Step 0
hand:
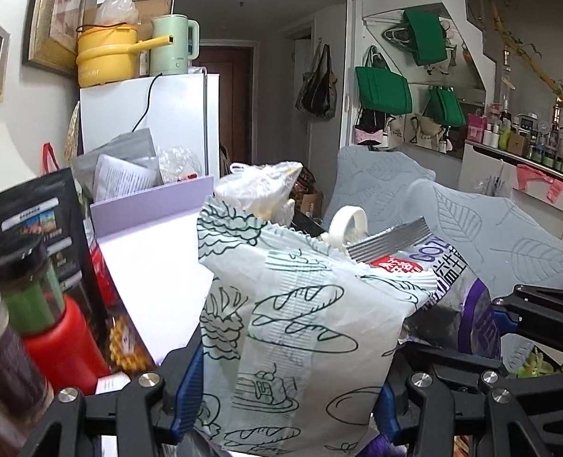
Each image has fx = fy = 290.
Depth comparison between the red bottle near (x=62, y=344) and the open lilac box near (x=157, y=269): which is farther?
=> open lilac box
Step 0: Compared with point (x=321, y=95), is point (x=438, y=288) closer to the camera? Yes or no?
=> Yes.
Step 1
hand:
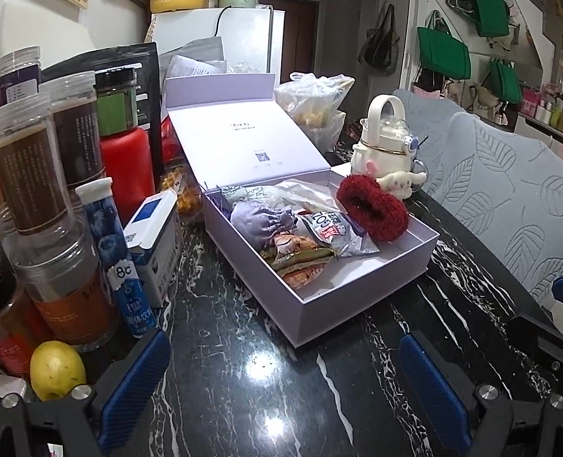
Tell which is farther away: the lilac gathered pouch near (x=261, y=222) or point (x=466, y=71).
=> point (x=466, y=71)
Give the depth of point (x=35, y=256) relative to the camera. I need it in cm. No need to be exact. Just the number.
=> 17
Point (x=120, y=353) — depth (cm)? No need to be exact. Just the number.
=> 22
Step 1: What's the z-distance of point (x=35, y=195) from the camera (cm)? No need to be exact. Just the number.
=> 16
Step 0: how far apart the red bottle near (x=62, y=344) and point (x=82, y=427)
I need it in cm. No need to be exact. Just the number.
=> 22
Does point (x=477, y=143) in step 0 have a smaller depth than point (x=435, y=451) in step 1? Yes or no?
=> No.
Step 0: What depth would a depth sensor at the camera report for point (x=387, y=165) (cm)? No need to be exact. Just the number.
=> 94
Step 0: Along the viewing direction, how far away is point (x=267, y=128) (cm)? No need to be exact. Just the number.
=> 356
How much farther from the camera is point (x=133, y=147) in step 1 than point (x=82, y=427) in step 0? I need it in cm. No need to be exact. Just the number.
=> 24
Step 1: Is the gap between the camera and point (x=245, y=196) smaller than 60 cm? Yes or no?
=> Yes.
